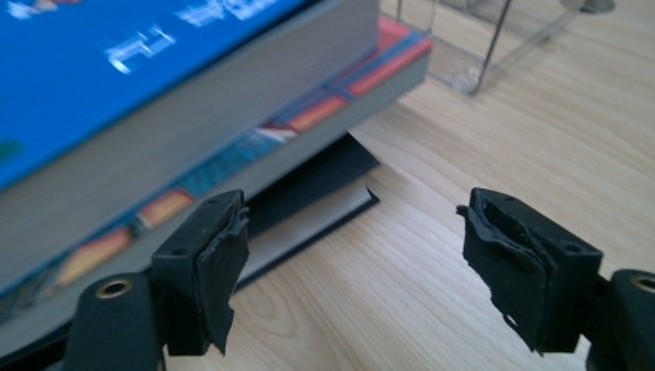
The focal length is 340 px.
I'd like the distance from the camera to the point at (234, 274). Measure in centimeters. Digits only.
8.5
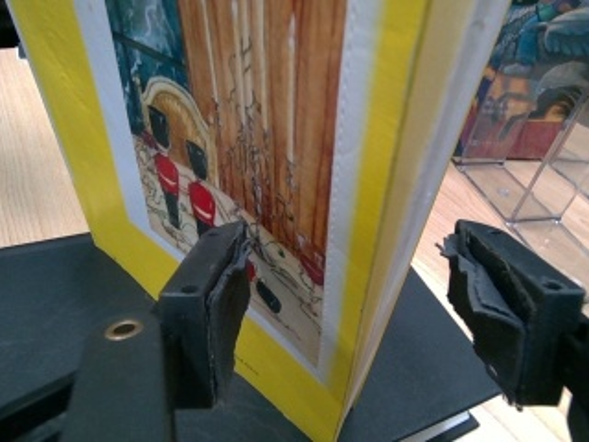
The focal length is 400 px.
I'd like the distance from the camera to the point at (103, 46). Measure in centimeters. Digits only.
10.1
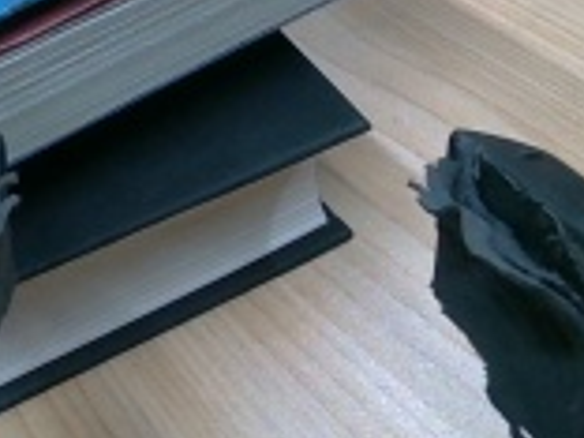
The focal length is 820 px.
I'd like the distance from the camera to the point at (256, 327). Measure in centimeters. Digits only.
16.7
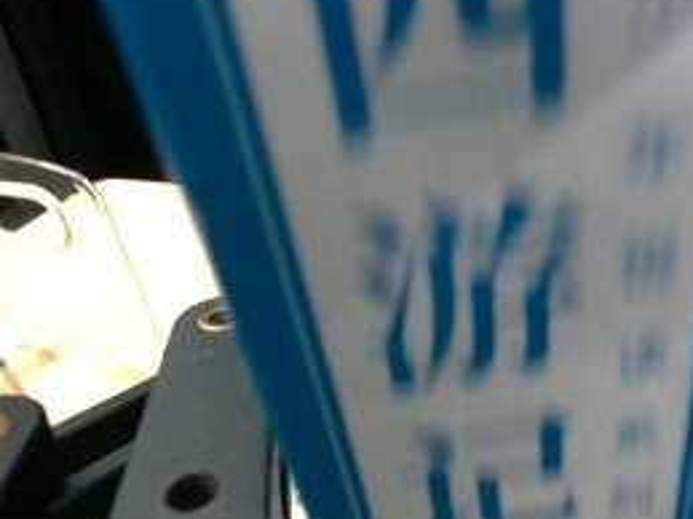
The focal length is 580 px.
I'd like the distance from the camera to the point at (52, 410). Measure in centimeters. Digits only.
38.1
